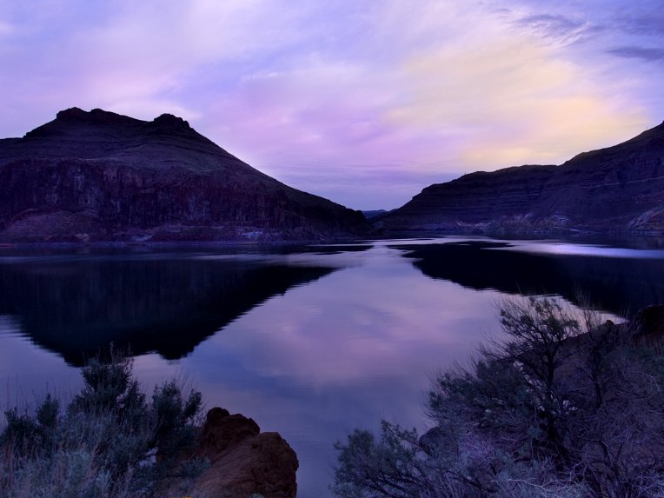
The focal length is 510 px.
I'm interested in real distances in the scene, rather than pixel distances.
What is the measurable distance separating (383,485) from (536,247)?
3081 inches

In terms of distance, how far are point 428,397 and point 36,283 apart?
3664 cm

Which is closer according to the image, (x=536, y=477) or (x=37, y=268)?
(x=536, y=477)

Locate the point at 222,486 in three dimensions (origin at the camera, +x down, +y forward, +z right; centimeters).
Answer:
(403, 869, -184)

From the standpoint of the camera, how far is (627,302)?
26444mm

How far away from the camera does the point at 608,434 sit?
6.23 m

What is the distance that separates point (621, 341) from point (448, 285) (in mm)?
29335

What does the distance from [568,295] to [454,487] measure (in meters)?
27.5

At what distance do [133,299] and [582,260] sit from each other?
141 feet

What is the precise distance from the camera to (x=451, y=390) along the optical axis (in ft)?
29.4

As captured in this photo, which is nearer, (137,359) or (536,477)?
(536,477)

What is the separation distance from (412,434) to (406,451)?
68cm

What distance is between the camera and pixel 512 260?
182ft

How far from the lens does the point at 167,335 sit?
74.4 feet

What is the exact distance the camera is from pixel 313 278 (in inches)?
1788

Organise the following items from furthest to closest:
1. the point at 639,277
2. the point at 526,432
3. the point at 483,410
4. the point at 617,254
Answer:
the point at 617,254, the point at 639,277, the point at 483,410, the point at 526,432

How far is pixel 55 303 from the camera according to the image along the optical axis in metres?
31.1

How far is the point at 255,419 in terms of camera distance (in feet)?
42.7

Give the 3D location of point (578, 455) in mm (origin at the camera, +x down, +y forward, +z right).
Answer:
(2471, 5929, 2942)

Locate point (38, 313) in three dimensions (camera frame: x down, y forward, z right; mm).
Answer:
(3510, 28389, -15869)

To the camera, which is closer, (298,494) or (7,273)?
(298,494)

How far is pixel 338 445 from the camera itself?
6.25m

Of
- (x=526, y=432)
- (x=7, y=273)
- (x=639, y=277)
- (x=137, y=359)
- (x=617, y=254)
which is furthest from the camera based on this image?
(x=617, y=254)
